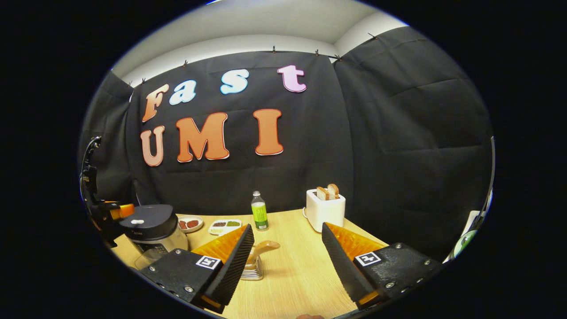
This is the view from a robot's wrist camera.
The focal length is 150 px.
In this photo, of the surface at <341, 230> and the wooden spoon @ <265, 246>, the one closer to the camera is the surface at <341, 230>.
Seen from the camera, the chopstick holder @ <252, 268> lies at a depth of 9.5 inches.
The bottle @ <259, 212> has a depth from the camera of 22.1 inches.
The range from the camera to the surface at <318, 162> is 34.2 inches.
